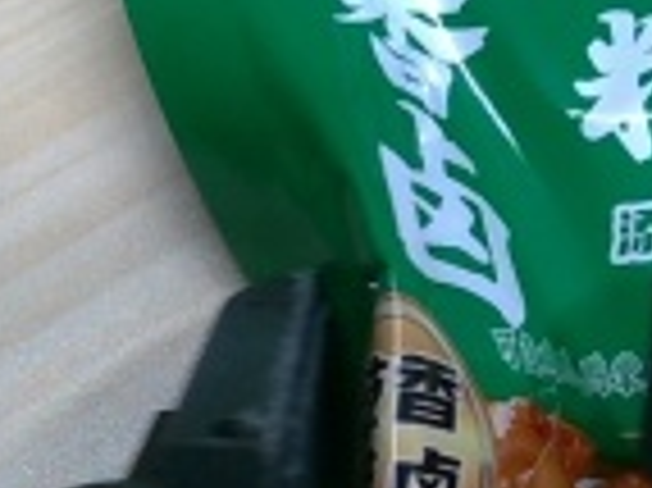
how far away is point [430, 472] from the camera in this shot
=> Roughly 8.6 centimetres from the viewpoint.
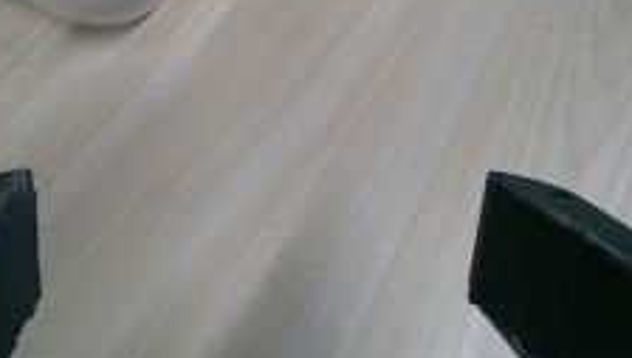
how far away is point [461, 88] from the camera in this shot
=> Roughly 20.3 centimetres from the viewpoint.
